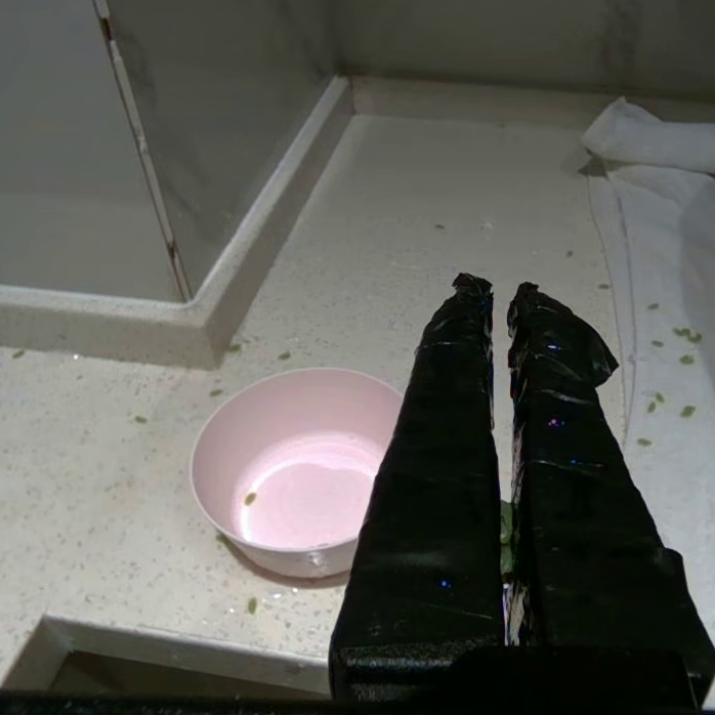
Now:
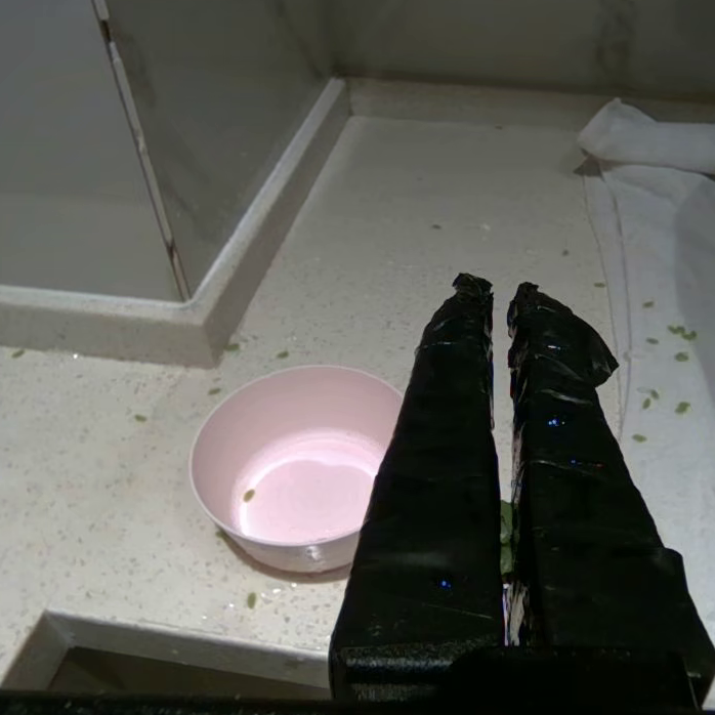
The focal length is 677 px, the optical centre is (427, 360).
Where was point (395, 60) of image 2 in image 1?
[399, 59]
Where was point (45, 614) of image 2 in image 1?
[44, 618]
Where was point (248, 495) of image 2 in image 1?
[249, 498]
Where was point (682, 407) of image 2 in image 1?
[688, 410]
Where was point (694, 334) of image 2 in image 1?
[699, 336]
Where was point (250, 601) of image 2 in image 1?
[251, 607]
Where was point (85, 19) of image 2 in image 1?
[85, 18]
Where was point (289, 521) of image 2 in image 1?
[290, 526]
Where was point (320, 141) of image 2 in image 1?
[322, 140]
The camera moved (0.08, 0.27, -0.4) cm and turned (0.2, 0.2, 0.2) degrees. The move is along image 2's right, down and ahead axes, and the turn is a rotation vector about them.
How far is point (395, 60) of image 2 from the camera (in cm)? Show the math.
Same point in image 1: (399, 59)
Lens distortion: small
Without the rotation = (399, 59) rotated by (-0.2, -0.2, -0.2) degrees = (396, 62)
Disparity in y = 62 - 60 = 2 px, too small to triangulate
Depth ≈ 71.2 cm
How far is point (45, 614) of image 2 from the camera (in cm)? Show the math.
Same point in image 1: (44, 618)
Lens distortion: small
Without the rotation = (44, 618) rotated by (-0.2, -0.2, -0.2) degrees = (41, 623)
Disparity in y = 623 - 614 = 9 px, too small to triangulate
Depth ≈ 32.4 cm
